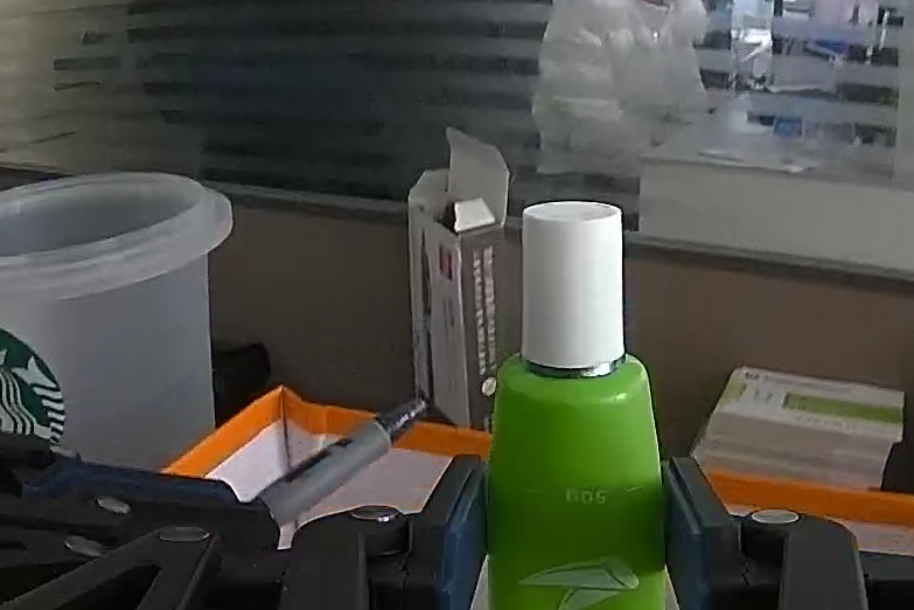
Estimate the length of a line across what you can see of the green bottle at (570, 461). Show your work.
Physical size ≈ 2.6 cm
Edges: (489, 461), (660, 461)
Apparent size = 660 - 489 = 171 px
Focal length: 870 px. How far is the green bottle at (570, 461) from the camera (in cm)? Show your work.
Depth = focal length * physical size / apparent size = 870 * 2.6 / 171 = 13.2 cm
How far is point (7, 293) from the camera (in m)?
0.282
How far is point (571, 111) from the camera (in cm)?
46.4
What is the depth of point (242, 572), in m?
0.085
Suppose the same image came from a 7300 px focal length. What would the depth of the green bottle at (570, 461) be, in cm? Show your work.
Depth = focal length * physical size / apparent size = 7300 * 2.6 / 171 = 111.0 cm
